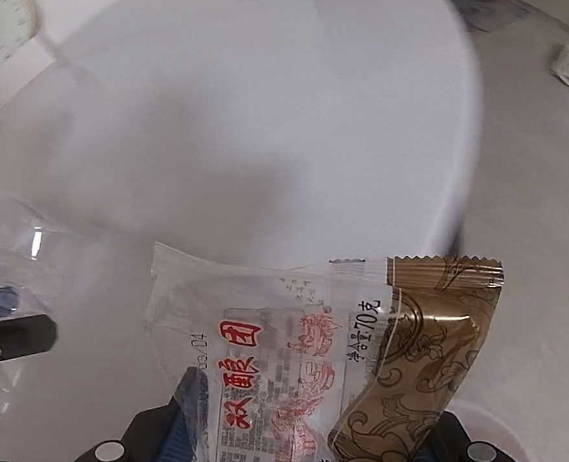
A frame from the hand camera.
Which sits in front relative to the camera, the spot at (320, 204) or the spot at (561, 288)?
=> spot at (320, 204)
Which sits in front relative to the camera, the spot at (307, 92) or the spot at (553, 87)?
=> spot at (307, 92)
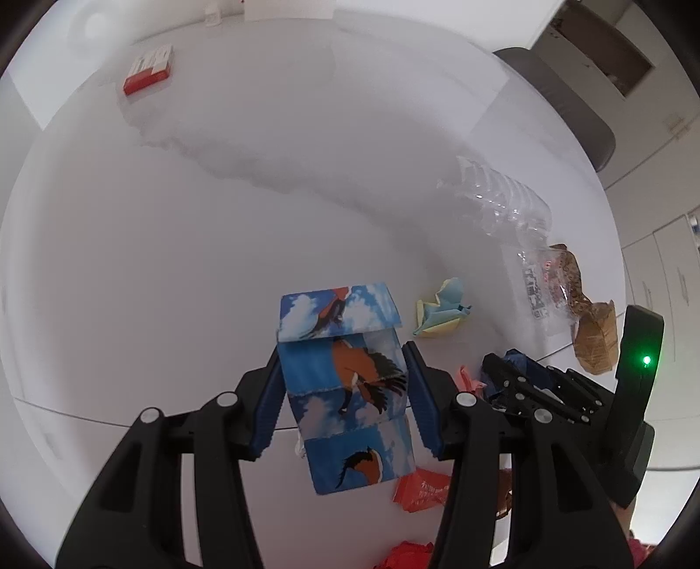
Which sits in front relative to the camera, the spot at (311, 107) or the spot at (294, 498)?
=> spot at (294, 498)
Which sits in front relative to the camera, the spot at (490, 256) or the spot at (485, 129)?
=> spot at (490, 256)
